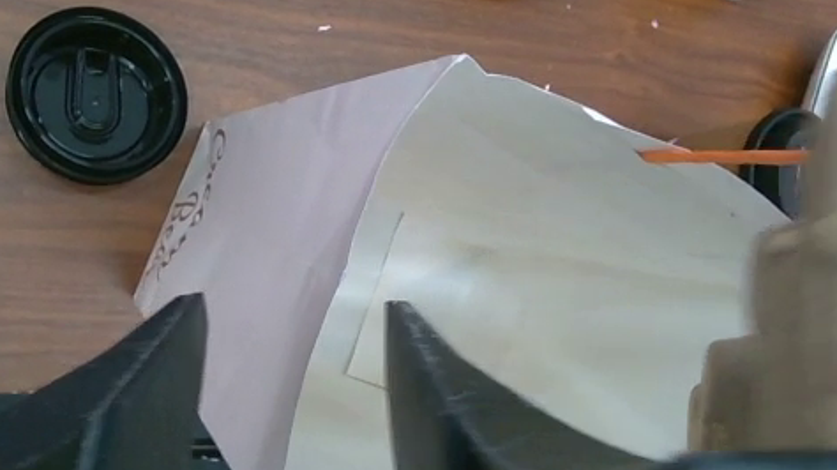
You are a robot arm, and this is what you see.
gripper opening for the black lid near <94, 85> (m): 0.088
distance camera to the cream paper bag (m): 0.450
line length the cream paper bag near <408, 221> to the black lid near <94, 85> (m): 0.210
